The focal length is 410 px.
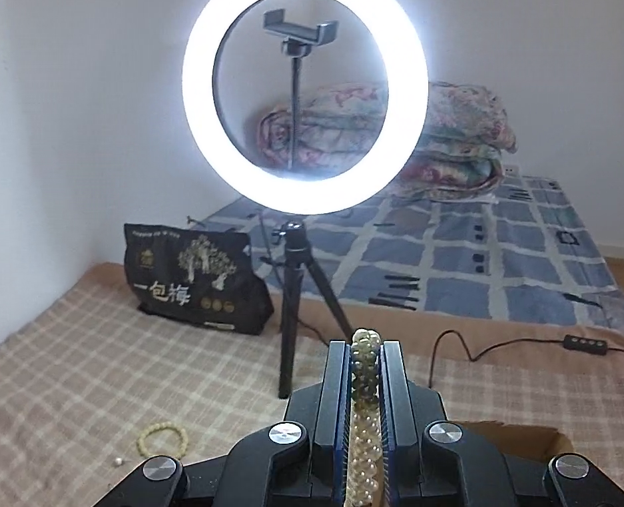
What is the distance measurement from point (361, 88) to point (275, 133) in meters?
0.282

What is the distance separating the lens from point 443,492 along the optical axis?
65 millimetres

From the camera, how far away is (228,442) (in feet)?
1.300

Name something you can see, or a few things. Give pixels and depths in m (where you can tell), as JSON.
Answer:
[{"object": "twisted pearl necklace", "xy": [366, 445]}, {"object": "tripod", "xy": [296, 94], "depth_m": 0.370}]

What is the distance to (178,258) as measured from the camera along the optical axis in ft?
1.891

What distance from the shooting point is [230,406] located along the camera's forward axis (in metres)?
0.447

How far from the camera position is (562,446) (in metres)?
0.282

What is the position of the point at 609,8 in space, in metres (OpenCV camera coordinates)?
(1.042, -0.899, 0.994)

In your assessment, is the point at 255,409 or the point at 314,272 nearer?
the point at 255,409

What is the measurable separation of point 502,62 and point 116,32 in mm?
1261

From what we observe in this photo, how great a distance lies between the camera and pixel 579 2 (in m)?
1.037

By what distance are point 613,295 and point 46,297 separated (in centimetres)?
103.3

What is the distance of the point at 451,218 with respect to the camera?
992 millimetres

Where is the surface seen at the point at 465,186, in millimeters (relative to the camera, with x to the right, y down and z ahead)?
(424, -186, 1074)

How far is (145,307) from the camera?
628 mm

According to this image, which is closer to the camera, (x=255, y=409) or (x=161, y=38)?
(x=255, y=409)

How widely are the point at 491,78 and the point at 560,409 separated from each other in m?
1.292
